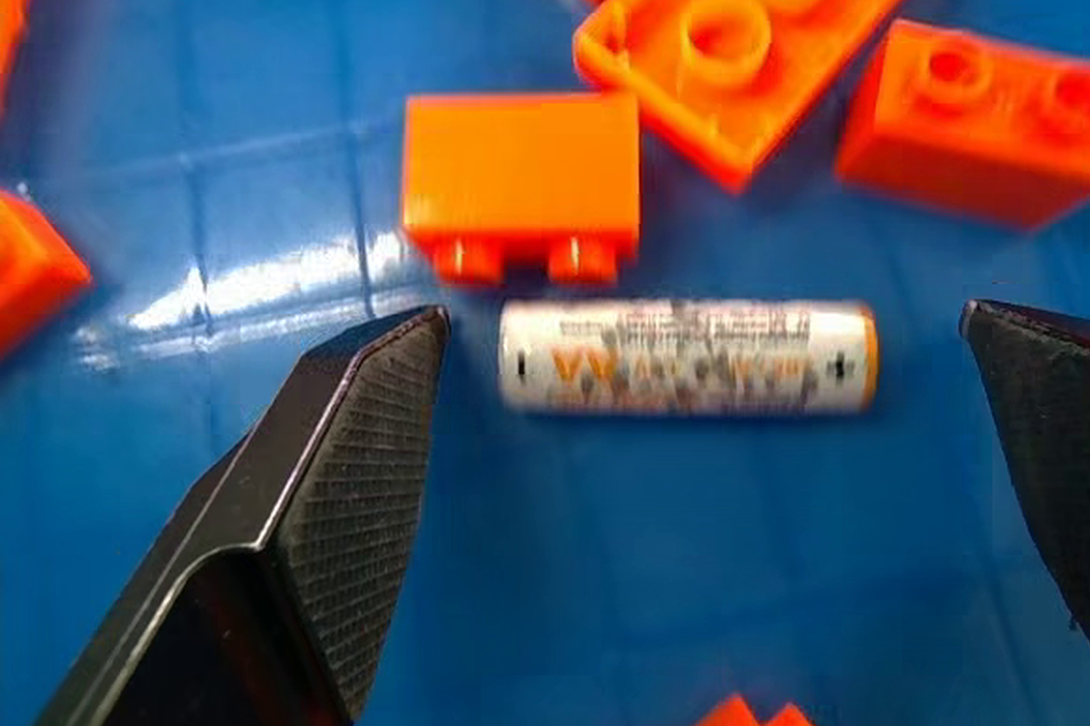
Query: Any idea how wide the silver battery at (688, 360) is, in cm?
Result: About 1.5 cm
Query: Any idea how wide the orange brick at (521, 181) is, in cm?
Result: About 3.0 cm
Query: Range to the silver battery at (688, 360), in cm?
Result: About 9.5 cm
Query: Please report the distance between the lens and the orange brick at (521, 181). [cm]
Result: About 9.4 cm
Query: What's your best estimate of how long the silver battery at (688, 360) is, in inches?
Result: About 1.9 in
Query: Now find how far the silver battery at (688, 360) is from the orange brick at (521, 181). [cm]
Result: About 3.1 cm
